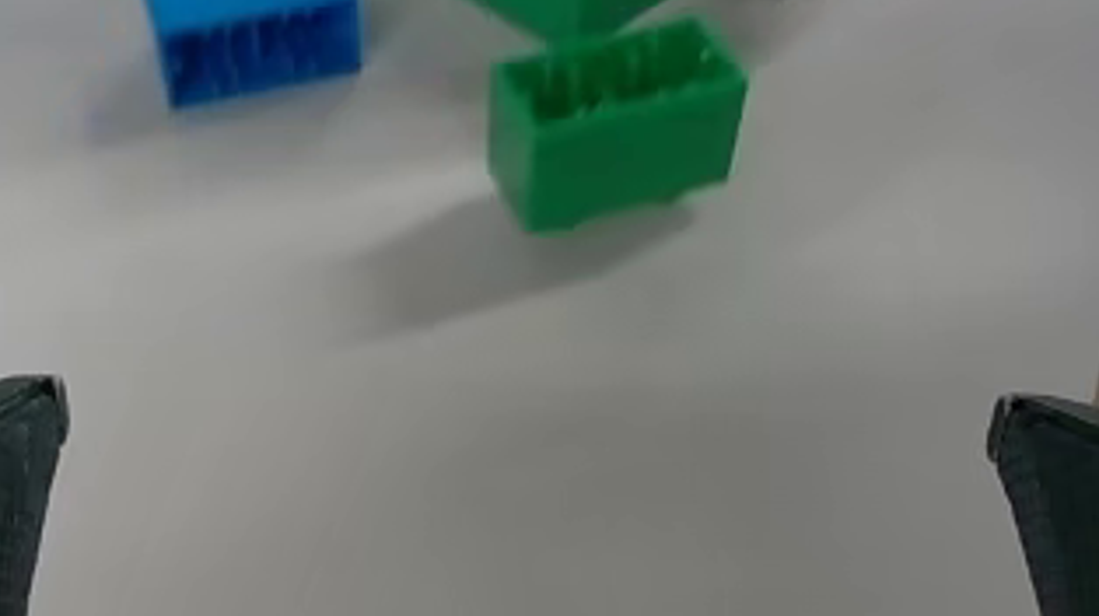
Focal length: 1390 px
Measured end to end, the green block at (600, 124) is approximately 4 centimetres.
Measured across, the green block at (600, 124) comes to 2 centimetres.
